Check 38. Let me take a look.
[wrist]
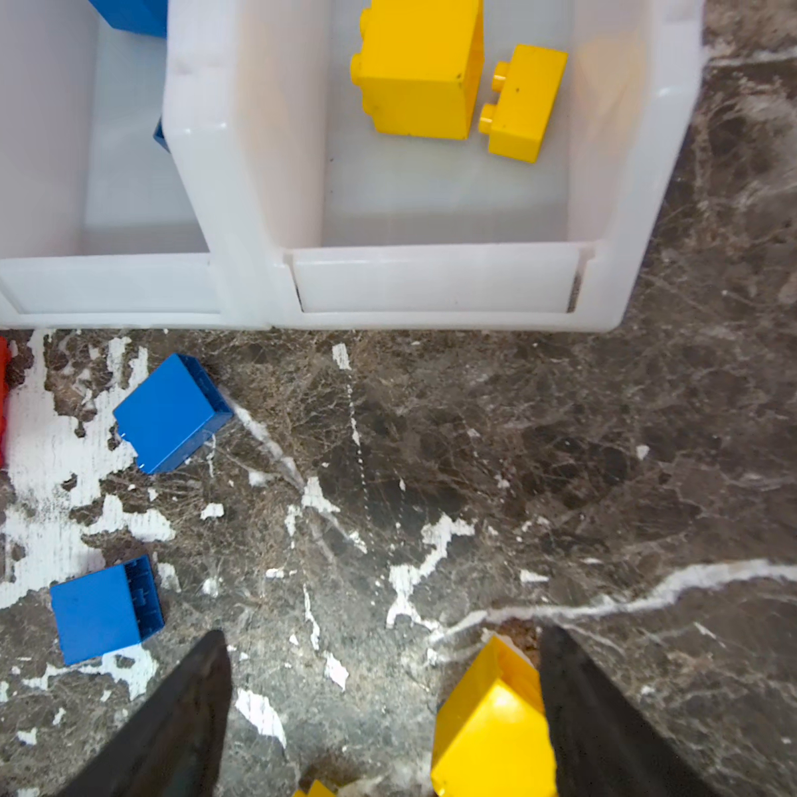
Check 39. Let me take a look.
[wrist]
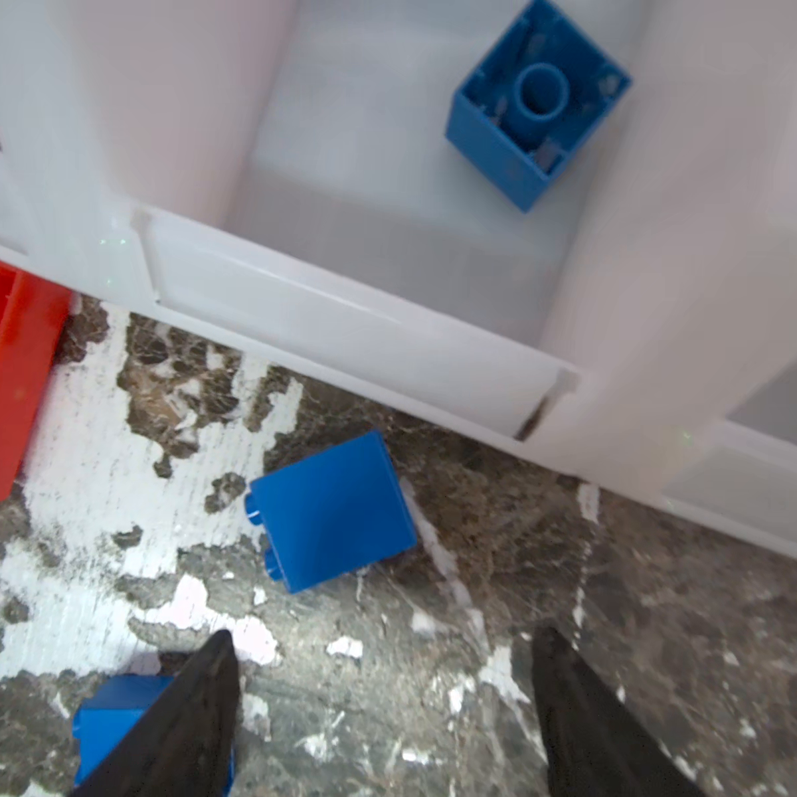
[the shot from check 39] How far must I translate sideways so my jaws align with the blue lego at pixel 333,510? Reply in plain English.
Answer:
I'd say 1.2 centimeters left.
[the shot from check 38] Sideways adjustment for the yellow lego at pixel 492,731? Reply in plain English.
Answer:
Close to 3.6 centimeters right.
